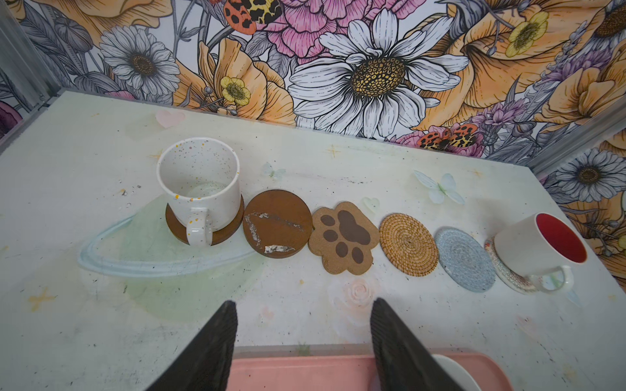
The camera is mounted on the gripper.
Prompt: Which side would I find the brown disc on relative to my fingers, left or right?
A) right
B) left
Response: B

Prompt: Which side would I find the speckled white cup located at (200,186) on relative to my fingers, left or right?
A) left
B) right
Response: A

Prompt: Which side would I find the red-inside cup located at (538,247) on relative to my fingers, left or right?
A) left
B) right
Response: B

